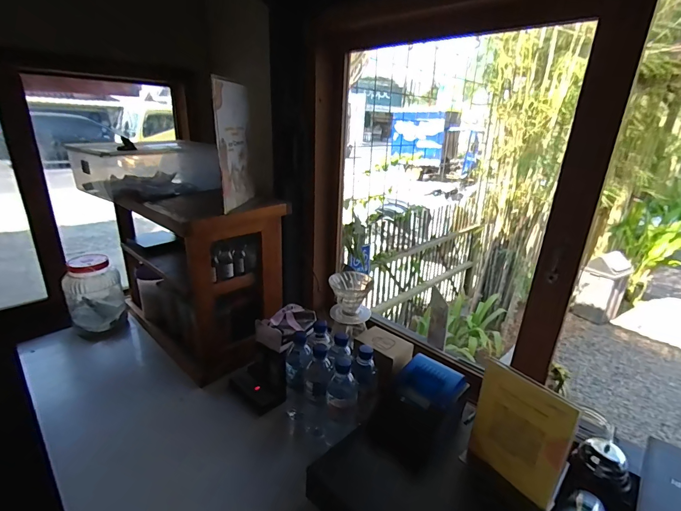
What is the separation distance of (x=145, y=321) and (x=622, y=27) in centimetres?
138.4

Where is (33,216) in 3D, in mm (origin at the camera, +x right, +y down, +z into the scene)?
(-889, -112, 1034)

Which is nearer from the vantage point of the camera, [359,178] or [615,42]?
[615,42]

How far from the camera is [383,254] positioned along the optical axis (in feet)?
8.448

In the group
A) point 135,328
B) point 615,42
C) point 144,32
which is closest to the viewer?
point 615,42

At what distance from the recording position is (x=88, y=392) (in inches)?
35.94

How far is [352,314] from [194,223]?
0.436 metres

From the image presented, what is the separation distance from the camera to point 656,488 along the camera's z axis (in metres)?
0.656

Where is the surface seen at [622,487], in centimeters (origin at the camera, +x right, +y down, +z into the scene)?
(52.3, 42.9, 66.2)

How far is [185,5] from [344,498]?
4.569ft

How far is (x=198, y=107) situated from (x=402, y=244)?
179.3cm

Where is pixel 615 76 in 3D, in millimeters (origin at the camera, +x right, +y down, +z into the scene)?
(447, -290, 581)

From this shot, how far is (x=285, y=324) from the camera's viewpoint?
0.923 metres

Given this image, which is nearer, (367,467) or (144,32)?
(367,467)

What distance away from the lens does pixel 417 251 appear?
111.13 inches

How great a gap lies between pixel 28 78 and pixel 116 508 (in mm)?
1212

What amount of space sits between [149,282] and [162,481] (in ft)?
1.965

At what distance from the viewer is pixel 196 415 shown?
0.860 metres

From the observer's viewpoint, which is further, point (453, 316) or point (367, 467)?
point (453, 316)

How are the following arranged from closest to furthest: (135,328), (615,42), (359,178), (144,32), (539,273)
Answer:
(615,42)
(539,273)
(144,32)
(135,328)
(359,178)

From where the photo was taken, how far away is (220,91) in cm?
76.7

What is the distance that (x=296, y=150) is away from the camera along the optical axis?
3.239 ft

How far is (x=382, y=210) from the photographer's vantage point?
2.503m
